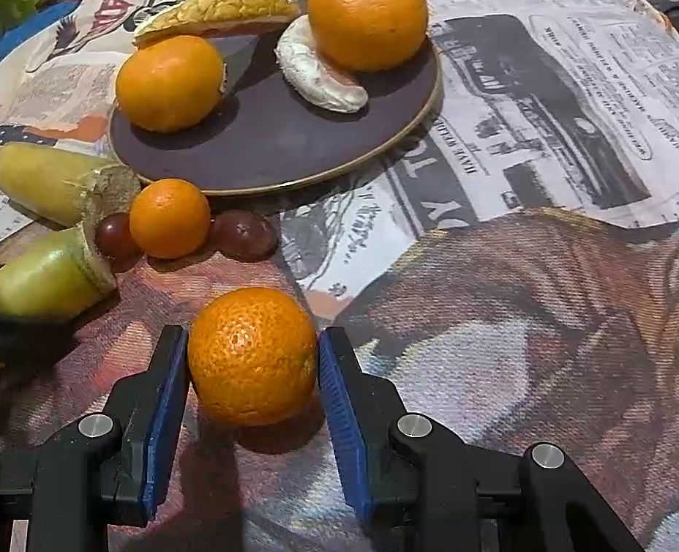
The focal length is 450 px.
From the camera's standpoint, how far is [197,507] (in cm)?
11.6

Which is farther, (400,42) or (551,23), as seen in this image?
(551,23)

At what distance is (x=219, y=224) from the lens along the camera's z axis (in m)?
0.18

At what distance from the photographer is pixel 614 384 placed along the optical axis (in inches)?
5.47

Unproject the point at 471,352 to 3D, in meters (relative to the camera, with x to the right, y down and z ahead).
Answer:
(0.044, 0.025, 0.143)

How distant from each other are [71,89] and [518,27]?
33.1cm

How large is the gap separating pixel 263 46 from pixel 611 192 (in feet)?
0.77

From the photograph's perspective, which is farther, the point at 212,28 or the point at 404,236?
the point at 212,28

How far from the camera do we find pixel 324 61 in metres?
0.23

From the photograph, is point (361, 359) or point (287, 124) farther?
point (287, 124)

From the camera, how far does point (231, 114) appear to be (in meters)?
0.24

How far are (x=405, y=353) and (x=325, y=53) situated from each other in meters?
0.17

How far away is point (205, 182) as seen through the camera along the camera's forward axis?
0.653 ft

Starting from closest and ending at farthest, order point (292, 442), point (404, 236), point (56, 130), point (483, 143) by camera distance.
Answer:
point (292, 442), point (404, 236), point (483, 143), point (56, 130)

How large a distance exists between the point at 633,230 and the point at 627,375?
0.07 metres

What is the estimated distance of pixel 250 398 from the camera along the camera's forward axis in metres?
0.10

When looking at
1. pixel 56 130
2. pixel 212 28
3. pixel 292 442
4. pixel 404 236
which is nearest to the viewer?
pixel 292 442

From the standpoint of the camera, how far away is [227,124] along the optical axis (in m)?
0.24

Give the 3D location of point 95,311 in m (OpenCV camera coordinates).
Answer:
(-0.098, 0.016, 0.166)

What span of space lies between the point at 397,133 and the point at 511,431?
129 millimetres

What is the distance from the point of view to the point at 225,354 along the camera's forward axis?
10.3cm

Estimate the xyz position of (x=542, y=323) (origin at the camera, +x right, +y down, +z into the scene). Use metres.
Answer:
(0.072, 0.017, 0.148)

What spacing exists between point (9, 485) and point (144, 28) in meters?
0.23
